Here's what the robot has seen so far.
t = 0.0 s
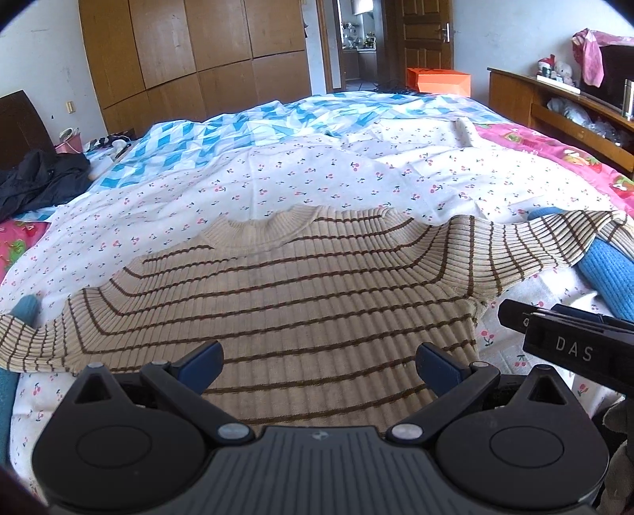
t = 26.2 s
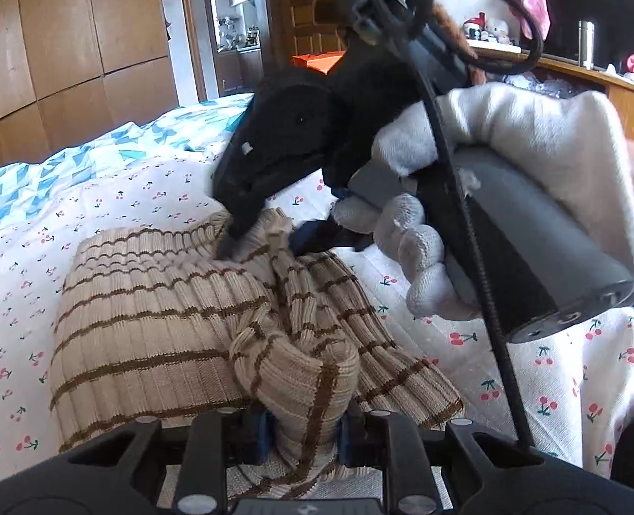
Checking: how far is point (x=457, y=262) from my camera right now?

11.6 centimetres

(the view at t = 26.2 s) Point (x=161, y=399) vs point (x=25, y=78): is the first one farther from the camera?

Nope

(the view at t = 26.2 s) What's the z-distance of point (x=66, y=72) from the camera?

159.0 centimetres

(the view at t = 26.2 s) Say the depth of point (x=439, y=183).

12.5 centimetres

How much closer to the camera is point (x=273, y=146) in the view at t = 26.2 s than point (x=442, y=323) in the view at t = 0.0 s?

7.0 centimetres

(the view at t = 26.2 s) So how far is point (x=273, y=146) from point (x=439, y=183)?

8.2 centimetres

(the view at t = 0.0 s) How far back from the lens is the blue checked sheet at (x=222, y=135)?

77.7 centimetres

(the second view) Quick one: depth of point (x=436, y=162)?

12.8 centimetres

